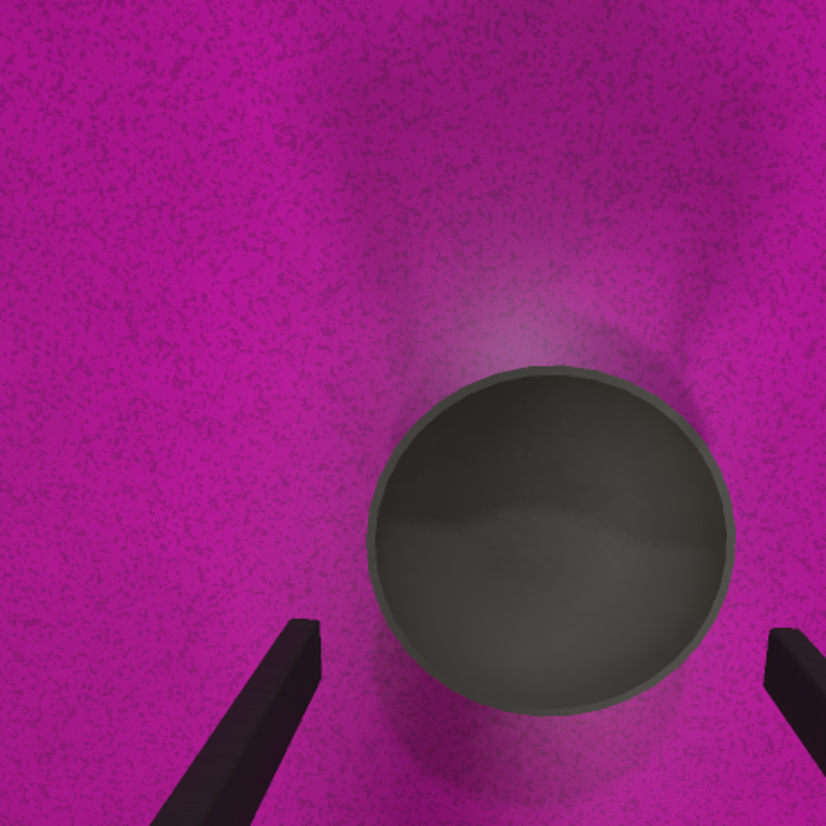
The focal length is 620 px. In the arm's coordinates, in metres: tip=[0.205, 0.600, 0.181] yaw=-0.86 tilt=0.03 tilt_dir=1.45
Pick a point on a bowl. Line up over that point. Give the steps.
Bowl: at (550, 540)
Spot straight below the gripper: (529, 503)
Gap right in the image ≈ 0.009 m
Gap up in the image ≈ -0.014 m
Image right, in the arm's axes = (cos(yaw), sin(yaw)) = (cos(-0.86), sin(-0.86)) = (0.652, -0.758)
Image up, in the arm's axes = (-sin(yaw), cos(yaw)) = (0.758, 0.652)
Move = gap right × image right + gap up × image up = 0.009 × (0.652, -0.758) + (-0.014) × (0.758, 0.652) = (-0.005, -0.016) m
New position = tip + move = (0.205, 0.600) + (-0.005, -0.016) = (0.200, 0.584) m
Distance to move = √((-0.005)² + (-0.016)²) = 0.017 m
Lined up before the move (within 0.02 m)? 0.017 < 0.02, so yes
